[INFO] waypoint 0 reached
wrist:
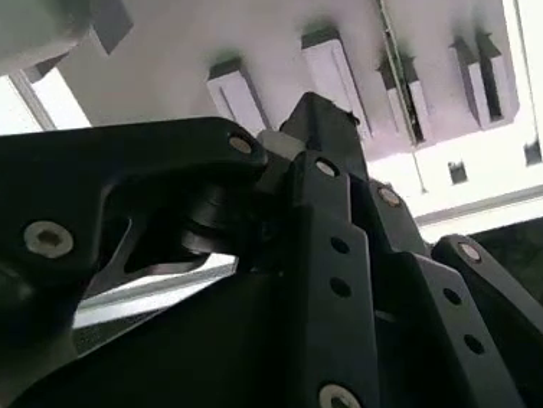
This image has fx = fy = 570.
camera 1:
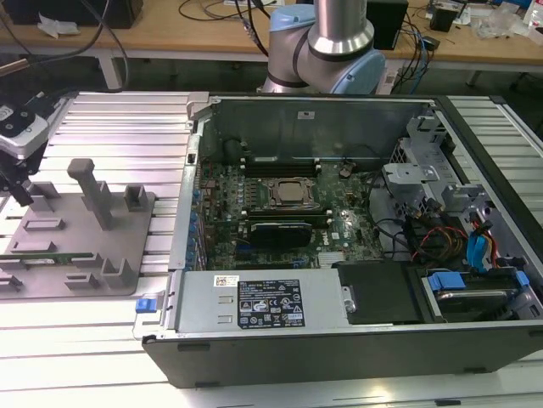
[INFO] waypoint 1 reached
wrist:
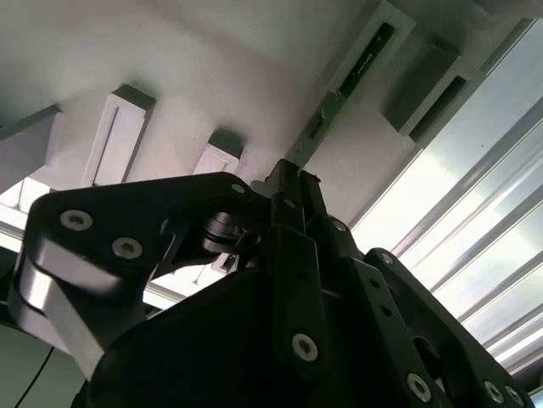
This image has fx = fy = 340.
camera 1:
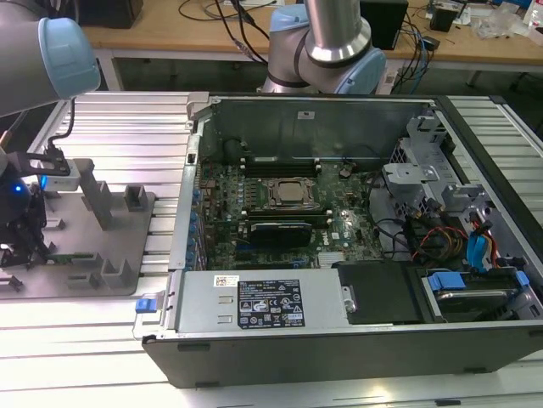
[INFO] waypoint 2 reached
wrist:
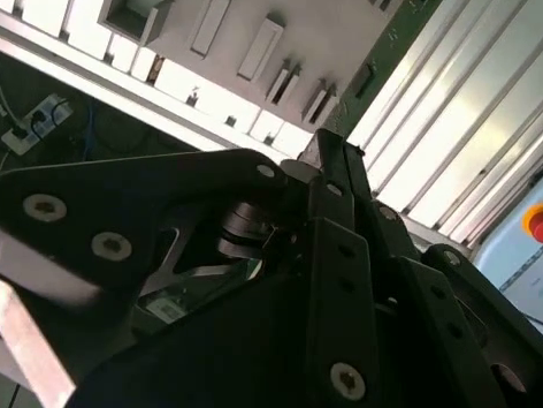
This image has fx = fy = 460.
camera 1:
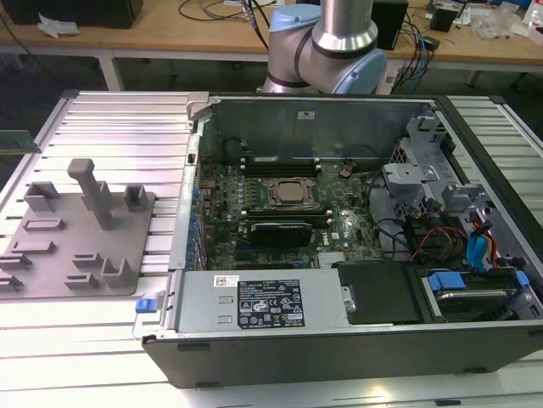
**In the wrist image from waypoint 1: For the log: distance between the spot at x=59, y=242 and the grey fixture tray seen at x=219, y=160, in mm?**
approximately 101 mm

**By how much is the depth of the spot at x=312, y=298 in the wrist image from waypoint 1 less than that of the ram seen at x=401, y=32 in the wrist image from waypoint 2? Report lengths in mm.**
88 mm

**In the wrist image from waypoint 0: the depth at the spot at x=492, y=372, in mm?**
approximately 82 mm

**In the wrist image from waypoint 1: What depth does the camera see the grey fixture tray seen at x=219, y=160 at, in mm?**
approximately 162 mm

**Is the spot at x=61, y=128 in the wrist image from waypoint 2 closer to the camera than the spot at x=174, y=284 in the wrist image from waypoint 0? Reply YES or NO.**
NO

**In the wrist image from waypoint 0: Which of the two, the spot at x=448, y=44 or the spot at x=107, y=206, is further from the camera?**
the spot at x=448, y=44

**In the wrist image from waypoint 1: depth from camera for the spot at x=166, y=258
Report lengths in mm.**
approximately 96 mm

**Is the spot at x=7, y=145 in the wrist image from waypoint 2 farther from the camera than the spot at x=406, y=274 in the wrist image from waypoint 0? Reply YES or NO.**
YES

